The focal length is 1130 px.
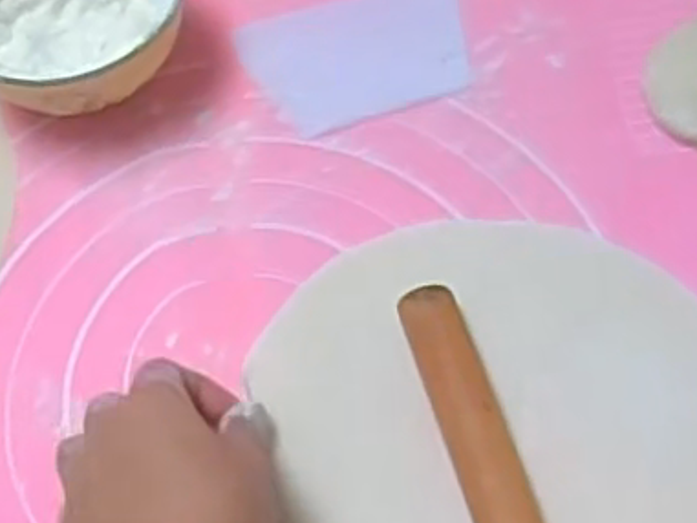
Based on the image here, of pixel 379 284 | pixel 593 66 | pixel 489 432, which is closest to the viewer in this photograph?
pixel 489 432

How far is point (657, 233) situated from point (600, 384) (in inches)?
3.27

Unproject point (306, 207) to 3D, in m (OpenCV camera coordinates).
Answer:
(-0.019, -0.026, 0.539)

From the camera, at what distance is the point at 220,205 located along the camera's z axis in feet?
1.78

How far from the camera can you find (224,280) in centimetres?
52.2

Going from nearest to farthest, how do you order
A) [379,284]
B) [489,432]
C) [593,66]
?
1. [489,432]
2. [379,284]
3. [593,66]

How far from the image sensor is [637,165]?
537 mm

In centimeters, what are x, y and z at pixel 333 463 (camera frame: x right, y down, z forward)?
(-0.6, 8.4, 48.1)

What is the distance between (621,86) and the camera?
557 mm

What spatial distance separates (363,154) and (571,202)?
0.339 ft

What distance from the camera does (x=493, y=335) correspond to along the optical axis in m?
0.50

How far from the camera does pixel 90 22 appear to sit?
573 millimetres

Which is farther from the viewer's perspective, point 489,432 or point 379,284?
point 379,284

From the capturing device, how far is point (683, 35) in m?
0.54

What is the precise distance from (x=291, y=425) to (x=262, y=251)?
3.39 inches

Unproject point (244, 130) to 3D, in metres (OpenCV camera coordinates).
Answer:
(-0.051, -0.065, 0.563)

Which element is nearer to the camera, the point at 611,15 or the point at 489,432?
the point at 489,432

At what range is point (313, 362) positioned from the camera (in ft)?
1.63

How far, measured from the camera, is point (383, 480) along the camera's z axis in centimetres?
47.6

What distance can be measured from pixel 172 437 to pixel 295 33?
260 millimetres

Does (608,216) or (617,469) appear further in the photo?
(608,216)

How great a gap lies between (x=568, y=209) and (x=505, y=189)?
0.03m

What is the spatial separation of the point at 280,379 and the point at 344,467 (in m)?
0.05
